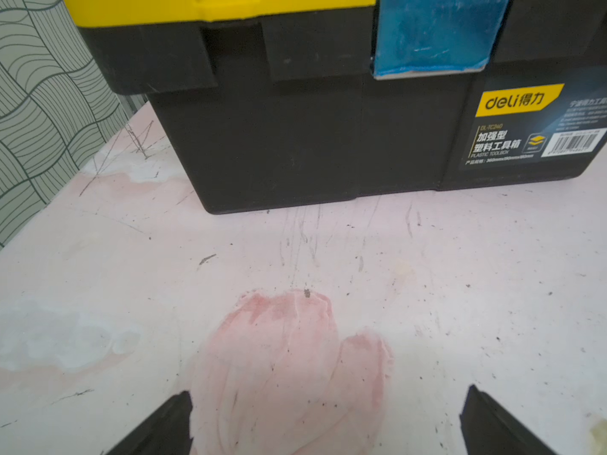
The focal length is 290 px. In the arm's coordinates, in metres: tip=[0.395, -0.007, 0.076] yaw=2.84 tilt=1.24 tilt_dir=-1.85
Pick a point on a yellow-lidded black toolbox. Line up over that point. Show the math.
Yellow-lidded black toolbox: pixel (301, 132)
Going straight down, the gripper lands at: (336, 453)
Error right in the image ≈ -0.017 m
Error up in the image ≈ 0.156 m
Image right, in the arm's axes = (cos(yaw), sin(yaw)) = (cos(2.84), sin(2.84)) = (-0.955, 0.297)
Image up, in the arm's axes = (-sin(yaw), cos(yaw)) = (-0.297, -0.955)
Move = error right * image right + error up * image up = -0.017 * (-0.955, 0.297) + 0.156 * (-0.297, -0.955) = (-0.030, -0.154) m
Goal = tip + move = (0.395, -0.007) + (-0.030, -0.154) = (0.365, -0.161) m
Distance to move = sqrt((-0.030)^2 + (-0.154)^2) = 0.157 m
Lined up before the move (within 0.02 m)? 0.157 >= 0.02, so no
